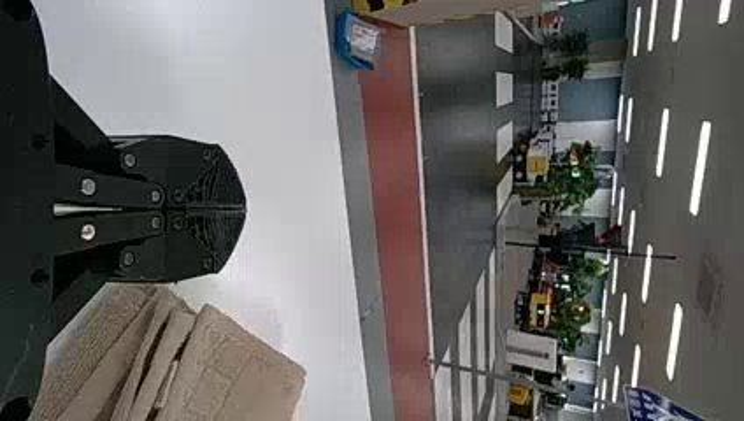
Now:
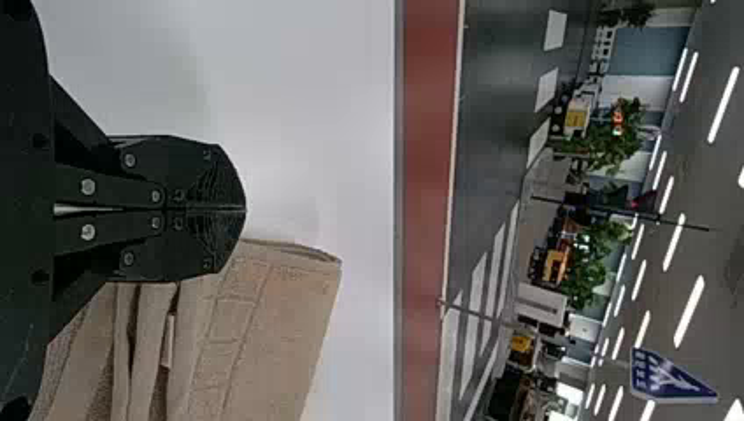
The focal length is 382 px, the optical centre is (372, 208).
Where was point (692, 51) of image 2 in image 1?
[627, 97]
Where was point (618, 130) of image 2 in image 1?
[576, 172]
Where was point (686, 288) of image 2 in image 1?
[667, 318]
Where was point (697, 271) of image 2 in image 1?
[673, 299]
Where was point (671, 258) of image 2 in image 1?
[647, 289]
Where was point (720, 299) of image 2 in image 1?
[699, 325]
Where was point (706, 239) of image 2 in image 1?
[674, 267]
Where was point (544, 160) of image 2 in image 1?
[513, 206]
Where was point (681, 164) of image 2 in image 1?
[639, 198]
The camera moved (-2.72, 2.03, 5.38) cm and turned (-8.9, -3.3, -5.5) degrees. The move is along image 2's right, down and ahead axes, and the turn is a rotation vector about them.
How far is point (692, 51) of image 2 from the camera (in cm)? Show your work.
In image 1: (627, 97)
Lens distortion: small
Without the rotation = (627, 97) rotated by (8.9, 3.3, 5.5) degrees = (690, 52)
Shift in x = 690 - 692 = -2 px, too small to triangulate
Depth by eye ≈ 1041.3 cm
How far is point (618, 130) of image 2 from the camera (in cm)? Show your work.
In image 1: (576, 172)
Lens distortion: small
Without the rotation = (576, 172) rotated by (8.9, 3.3, 5.5) degrees = (616, 131)
Shift in x = 616 - 618 = -2 px, too small to triangulate
Depth by eye ≈ 799.6 cm
